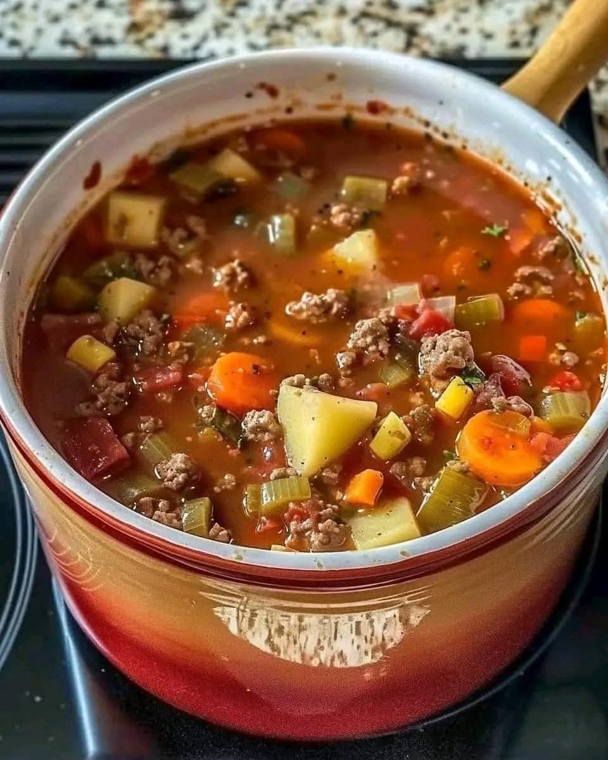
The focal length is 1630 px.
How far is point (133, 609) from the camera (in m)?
0.51
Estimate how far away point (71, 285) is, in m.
0.60
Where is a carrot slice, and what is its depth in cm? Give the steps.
Pixel: (499, 448)
Endpoints: (467, 423), (533, 475)
Span in pixels = sqrt((533 - 467)^2 + (475 - 423)^2) = 84 px
Real span ≈ 2.8 cm
Depth = focal length * real span / span in pixels = 1630 * 2.8 / 84 = 54.3 cm
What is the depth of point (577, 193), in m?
0.59
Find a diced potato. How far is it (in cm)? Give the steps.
Pixel: (320, 425)
Endpoints: (285, 434), (376, 411)
Span in pixels = sqrt((376 - 285)^2 + (434 - 411)^2) = 94 px
Real span ≈ 3.2 cm
Depth = focal length * real span / span in pixels = 1630 * 3.2 / 94 = 55.5 cm
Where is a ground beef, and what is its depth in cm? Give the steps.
Pixel: (318, 306)
Endpoints: (285, 311), (348, 301)
Span in pixels = sqrt((348 - 285)^2 + (311 - 301)^2) = 64 px
Real span ≈ 2.3 cm
Depth = focal length * real span / span in pixels = 1630 * 2.3 / 64 = 58.6 cm
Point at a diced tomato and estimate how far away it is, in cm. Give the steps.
Pixel: (94, 448)
Endpoints: (67, 426), (123, 468)
Span in pixels = sqrt((123 - 67)^2 + (468 - 426)^2) = 70 px
Real span ≈ 2.4 cm
Depth = focal length * real span / span in pixels = 1630 * 2.4 / 70 = 55.9 cm
